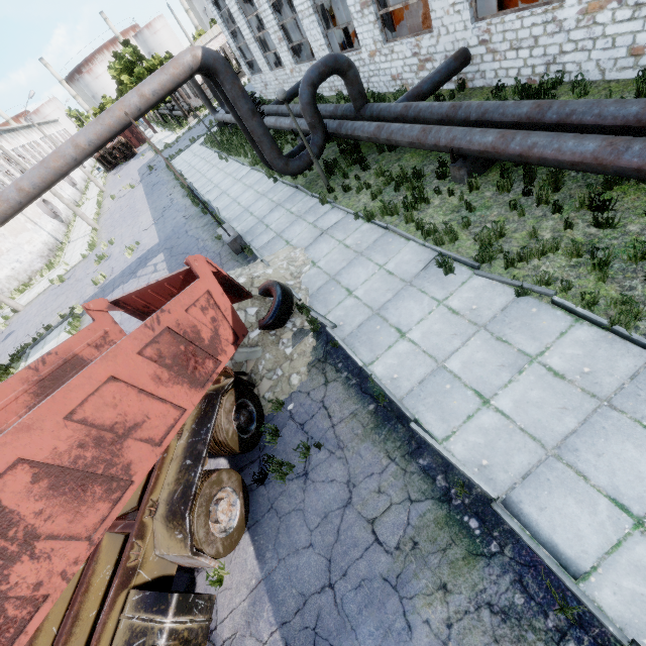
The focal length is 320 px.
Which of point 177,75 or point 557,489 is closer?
point 557,489

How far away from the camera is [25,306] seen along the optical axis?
75.6 ft

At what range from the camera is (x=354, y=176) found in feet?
36.6

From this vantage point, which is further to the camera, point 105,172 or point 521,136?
point 105,172

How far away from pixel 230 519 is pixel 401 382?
376cm

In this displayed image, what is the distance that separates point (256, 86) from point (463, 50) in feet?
73.2

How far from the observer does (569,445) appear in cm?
425

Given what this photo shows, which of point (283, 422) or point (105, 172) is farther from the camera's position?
point (105, 172)

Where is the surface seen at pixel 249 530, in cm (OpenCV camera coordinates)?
(-126, 358, 557)

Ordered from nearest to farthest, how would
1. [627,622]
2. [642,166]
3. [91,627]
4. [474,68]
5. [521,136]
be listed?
1. [627,622]
2. [91,627]
3. [642,166]
4. [521,136]
5. [474,68]

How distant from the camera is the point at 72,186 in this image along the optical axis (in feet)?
151

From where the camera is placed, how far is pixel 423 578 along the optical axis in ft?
13.6

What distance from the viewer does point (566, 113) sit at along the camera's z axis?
6383 millimetres

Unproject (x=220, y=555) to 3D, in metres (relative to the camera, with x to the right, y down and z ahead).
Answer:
(-1.57, 3.56, 4.95)

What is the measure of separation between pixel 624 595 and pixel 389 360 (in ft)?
13.3

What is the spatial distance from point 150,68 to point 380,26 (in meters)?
37.1

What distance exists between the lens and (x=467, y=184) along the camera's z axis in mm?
7930

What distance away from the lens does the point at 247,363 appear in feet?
25.6

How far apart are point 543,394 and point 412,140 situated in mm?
7391

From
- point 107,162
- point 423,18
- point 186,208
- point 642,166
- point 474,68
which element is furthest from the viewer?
point 107,162

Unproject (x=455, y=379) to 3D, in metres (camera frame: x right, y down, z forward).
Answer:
(2.25, 0.95, 5.48)

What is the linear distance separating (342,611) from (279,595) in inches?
40.9

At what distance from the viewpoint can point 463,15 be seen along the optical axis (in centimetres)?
1005
